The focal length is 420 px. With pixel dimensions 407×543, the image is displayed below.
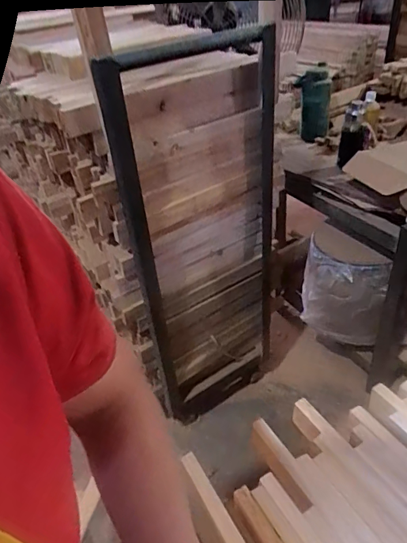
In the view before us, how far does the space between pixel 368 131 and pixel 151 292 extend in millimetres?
813

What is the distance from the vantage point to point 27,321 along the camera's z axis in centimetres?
23.0

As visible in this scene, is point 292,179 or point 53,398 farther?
point 292,179

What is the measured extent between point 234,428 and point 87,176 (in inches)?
41.49

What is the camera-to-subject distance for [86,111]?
818mm

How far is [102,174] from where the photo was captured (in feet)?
2.953

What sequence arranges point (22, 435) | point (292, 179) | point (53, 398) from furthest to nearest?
point (292, 179)
point (53, 398)
point (22, 435)

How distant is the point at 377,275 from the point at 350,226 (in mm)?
188

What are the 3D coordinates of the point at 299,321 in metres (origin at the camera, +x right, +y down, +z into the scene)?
(0.458, 0.238, 1.991)

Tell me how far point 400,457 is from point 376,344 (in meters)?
0.957

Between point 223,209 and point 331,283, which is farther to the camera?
point 331,283

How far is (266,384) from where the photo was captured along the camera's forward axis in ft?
5.561

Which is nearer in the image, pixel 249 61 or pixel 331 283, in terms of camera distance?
pixel 249 61

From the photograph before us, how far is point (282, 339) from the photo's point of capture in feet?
6.244

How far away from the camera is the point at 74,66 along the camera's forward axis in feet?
3.223

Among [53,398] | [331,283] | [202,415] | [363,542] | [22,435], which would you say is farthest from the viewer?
[202,415]

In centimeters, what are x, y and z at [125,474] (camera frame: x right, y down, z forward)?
(-7.0, 18.2, 37.4)

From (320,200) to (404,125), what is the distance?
1.317 feet

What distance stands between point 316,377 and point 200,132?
111.7cm

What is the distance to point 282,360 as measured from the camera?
1.822 metres

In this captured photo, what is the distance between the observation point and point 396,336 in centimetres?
139.4

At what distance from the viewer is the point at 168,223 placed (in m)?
1.013

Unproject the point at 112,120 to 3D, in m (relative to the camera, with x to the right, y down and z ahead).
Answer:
(-0.174, -0.288, 0.798)
